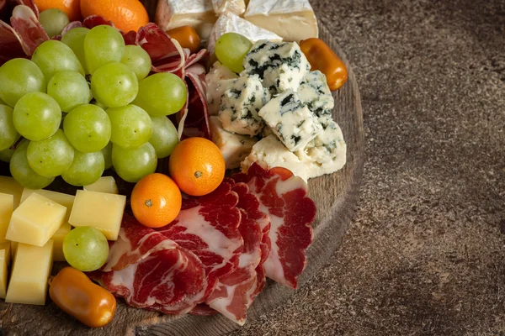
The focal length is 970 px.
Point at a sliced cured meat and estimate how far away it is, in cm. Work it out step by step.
Position in the image: (283, 219)
Opposite edges: (273, 168), (296, 286)
Apparent size = √((296 - 273)² + (286 - 168)²) = 120 px
True size ≈ 5.9 cm
Depth = focal length × true size / apparent size = 970 × 5.9 / 120 = 47.7 cm
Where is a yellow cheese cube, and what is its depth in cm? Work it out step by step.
Position in the image: (30, 274)
Opposite edges: (21, 302), (48, 241)
Apparent size = √((48 - 21)² + (302 - 241)²) = 67 px
True size ≈ 3.0 cm
Depth = focal length × true size / apparent size = 970 × 3.0 / 67 = 43.4 cm
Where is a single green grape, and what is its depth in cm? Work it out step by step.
Position in the image: (55, 59)
Opposite edges: (34, 52), (82, 65)
Apparent size = √((82 - 34)² + (65 - 52)²) = 50 px
True size ≈ 2.3 cm
Depth = focal length × true size / apparent size = 970 × 2.3 / 50 = 44.6 cm
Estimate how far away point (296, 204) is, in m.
0.474
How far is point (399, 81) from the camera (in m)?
0.627
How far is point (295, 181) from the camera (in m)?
0.471
